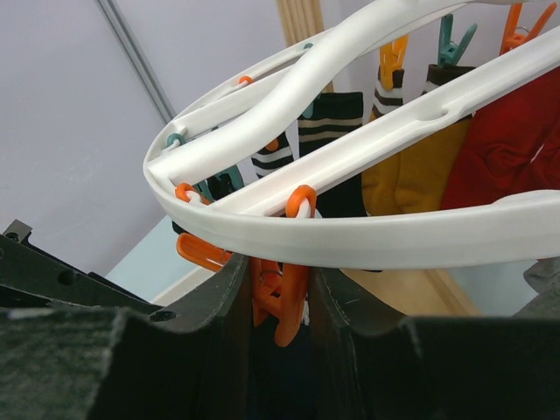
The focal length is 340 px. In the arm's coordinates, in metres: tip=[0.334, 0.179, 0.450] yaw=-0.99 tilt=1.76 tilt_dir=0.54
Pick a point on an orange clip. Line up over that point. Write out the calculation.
Orange clip: at (284, 306)
Going straight down, the gripper lands at: (281, 251)
Error right in the image ~ 0.001 m
Error up in the image ~ -0.024 m
Image right, in the arm's axes = (cos(yaw), sin(yaw)) = (cos(-0.99), sin(-0.99)) = (0.549, -0.836)
Image up, in the arm's axes = (-sin(yaw), cos(yaw)) = (0.836, 0.549)
Move = error right * image right + error up * image up = 0.001 * (0.549, -0.836) + (-0.024) * (0.836, 0.549) = (-0.020, -0.014) m
Goal = tip + move = (0.334, 0.179) + (-0.020, -0.014) = (0.314, 0.165) m
Length of the move = sqrt((-0.020)**2 + (-0.014)**2) = 0.024 m
Lined up already (within 0.02 m)? 0.024 >= 0.02, so no
